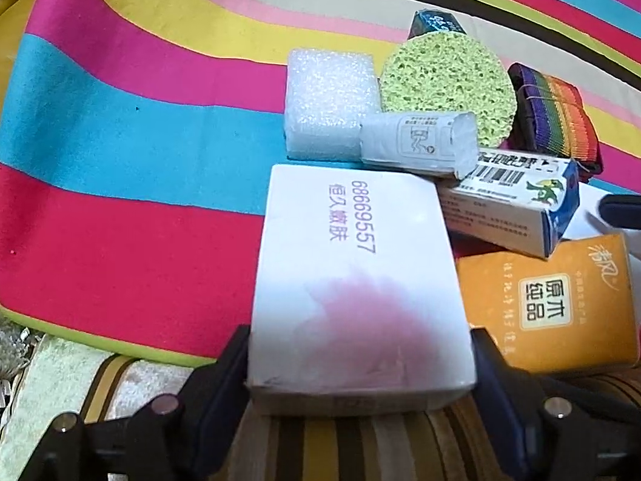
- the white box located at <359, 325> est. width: 6.2 cm.
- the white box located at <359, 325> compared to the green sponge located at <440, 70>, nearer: The white box.
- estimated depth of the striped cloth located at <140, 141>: 16.6 cm.
